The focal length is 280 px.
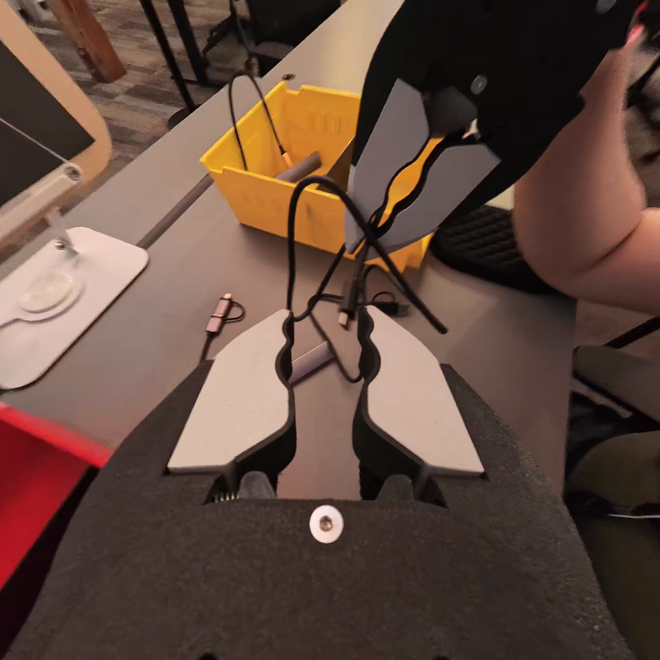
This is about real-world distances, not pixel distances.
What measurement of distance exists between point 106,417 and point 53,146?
275mm

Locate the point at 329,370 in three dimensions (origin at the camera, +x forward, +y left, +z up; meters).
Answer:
(0.320, 0.001, -0.047)

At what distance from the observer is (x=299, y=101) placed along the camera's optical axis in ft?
1.41

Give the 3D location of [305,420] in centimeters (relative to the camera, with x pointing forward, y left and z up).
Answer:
(29.4, 2.7, -9.7)

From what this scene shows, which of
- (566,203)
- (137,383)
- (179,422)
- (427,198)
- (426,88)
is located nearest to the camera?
(179,422)

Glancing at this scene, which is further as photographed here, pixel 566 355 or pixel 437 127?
pixel 566 355

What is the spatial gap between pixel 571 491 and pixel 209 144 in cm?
79.1

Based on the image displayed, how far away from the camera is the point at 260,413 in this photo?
75mm

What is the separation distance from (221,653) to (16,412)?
0.31 metres

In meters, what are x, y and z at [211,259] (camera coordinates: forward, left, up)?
(0.400, 0.171, 0.102)

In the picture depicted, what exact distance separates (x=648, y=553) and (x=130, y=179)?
828mm

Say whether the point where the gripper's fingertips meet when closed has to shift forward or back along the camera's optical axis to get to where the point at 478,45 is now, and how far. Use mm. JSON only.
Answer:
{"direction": "back", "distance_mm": 31}

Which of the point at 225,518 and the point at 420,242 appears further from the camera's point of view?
the point at 420,242

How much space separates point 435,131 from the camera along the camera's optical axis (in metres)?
0.15

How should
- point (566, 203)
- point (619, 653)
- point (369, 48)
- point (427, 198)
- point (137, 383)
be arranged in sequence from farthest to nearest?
point (369, 48), point (137, 383), point (566, 203), point (427, 198), point (619, 653)

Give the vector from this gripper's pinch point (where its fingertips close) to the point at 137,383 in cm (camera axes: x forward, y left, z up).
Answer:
(17.3, 21.9, -7.0)

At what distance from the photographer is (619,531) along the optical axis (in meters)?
0.27

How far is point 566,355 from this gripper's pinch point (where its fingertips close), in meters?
0.33

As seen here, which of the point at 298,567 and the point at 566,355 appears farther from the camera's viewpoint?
the point at 566,355

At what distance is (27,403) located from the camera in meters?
0.31

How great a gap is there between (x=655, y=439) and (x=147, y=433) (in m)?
0.49

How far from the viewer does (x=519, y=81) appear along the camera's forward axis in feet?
0.38

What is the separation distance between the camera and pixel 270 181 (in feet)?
1.05

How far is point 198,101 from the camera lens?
1.99 meters

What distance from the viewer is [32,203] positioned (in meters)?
0.25

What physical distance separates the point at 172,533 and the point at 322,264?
36.7cm

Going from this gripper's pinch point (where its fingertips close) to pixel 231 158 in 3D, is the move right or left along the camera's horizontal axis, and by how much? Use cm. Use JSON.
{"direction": "left", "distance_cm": 13.4}
